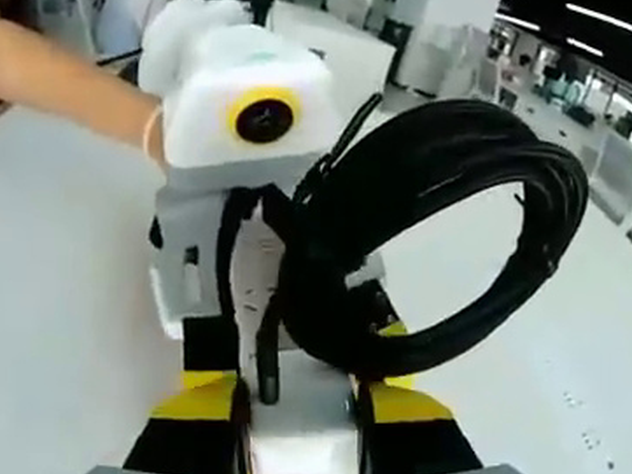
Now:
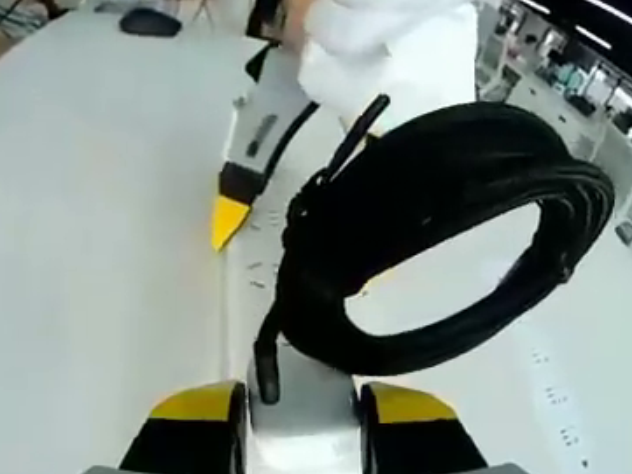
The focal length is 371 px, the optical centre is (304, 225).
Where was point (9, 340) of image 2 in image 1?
[15, 364]
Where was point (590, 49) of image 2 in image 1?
[583, 59]
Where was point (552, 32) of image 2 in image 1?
[544, 48]
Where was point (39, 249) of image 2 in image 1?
[45, 282]
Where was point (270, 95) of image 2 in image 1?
moved
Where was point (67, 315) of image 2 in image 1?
[71, 341]
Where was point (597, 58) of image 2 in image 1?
[591, 67]
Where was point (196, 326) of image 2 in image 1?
hidden
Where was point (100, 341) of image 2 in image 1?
[102, 365]
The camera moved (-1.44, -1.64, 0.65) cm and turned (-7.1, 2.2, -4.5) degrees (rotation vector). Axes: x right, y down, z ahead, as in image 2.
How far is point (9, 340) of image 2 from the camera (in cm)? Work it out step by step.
Same point in image 1: (15, 364)
Lens distortion: too large to triangulate
Depth by eye ≈ 14.9 cm
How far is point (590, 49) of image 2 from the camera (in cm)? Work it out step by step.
Same point in image 1: (583, 59)
Lens distortion: too large to triangulate
Depth by eye ≈ 337.2 cm
